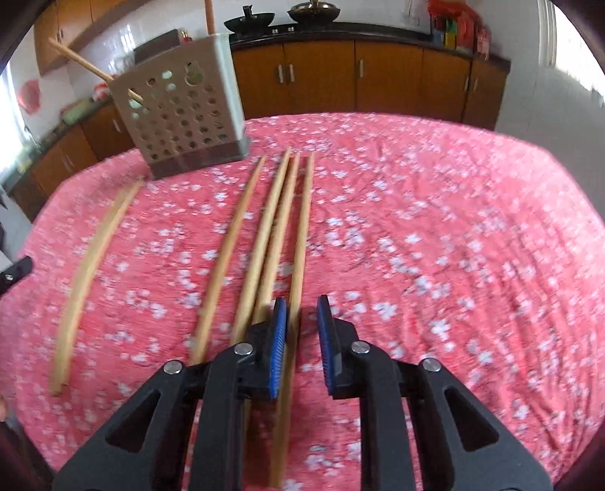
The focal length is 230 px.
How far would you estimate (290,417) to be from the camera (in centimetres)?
9.1

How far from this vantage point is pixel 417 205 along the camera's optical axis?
0.17m

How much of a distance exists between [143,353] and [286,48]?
1297 millimetres

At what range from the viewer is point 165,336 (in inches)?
4.70

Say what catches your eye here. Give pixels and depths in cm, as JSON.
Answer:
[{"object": "perforated holder", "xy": [185, 113], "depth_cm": 18.1}]

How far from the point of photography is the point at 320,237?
0.519 ft

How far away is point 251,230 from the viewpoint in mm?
168

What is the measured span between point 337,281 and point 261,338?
63 mm

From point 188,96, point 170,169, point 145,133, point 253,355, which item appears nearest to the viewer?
point 253,355

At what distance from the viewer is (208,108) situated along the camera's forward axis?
0.18 meters

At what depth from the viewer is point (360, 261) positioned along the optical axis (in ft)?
0.47

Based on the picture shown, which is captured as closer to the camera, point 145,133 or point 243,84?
point 145,133

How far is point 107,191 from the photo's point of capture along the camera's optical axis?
0.24 m

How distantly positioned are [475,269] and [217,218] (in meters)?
0.20

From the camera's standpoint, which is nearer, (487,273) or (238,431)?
(238,431)

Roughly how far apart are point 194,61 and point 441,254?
0.827 feet

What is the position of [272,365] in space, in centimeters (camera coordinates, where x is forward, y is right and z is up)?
(7.3, -1.0, -4.1)

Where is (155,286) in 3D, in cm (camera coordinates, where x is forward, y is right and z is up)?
(14.3, -10.5, -2.9)
